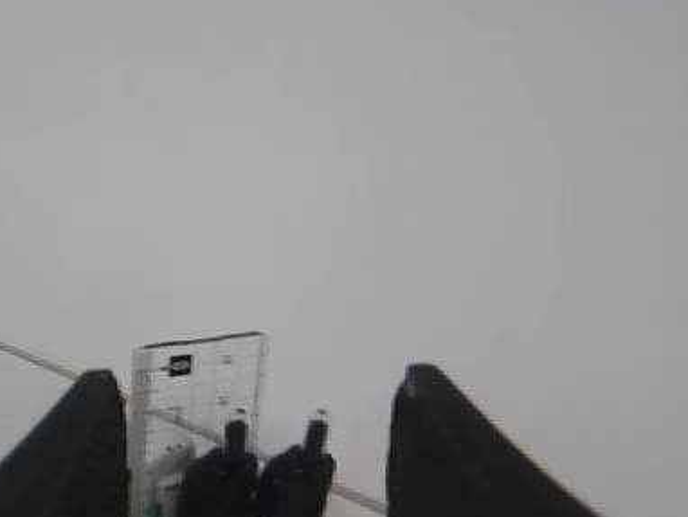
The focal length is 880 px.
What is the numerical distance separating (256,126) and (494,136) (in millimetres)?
140

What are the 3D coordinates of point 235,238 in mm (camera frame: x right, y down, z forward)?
(-54, -10, 436)

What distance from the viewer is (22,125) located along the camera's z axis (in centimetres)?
48.5

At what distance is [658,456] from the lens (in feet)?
1.217

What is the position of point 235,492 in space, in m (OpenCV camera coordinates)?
(-0.024, 0.051, 0.196)

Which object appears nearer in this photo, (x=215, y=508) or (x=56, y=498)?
(x=56, y=498)

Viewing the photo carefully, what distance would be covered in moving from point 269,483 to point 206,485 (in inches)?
0.57

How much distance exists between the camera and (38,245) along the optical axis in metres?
0.416

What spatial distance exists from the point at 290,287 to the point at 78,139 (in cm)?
16.1

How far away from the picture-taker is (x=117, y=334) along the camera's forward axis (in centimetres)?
38.2

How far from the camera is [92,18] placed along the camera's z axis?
0.583 metres

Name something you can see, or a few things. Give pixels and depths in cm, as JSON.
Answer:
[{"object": "ruler", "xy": [195, 395], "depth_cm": 18.9}]

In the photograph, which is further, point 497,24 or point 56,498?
point 497,24

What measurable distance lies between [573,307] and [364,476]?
14.2 cm

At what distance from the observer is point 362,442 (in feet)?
1.171

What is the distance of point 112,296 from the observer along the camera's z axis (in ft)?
1.303

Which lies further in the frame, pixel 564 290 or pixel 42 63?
pixel 42 63

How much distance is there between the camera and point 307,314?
1.325ft
